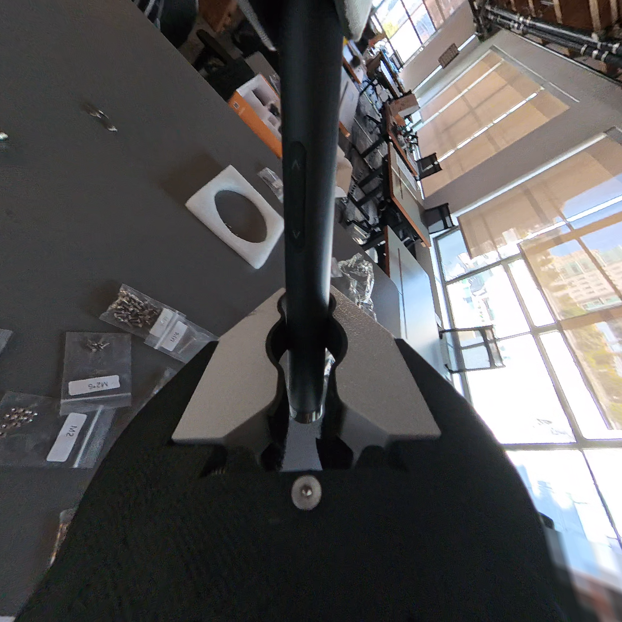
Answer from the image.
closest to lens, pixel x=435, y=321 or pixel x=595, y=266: Pixel x=435, y=321
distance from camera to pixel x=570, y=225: 3.33 metres
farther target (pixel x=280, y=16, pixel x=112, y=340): Pixel x=112, y=340
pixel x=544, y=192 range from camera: 3.66 metres
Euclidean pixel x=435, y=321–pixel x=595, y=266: 2.29 metres
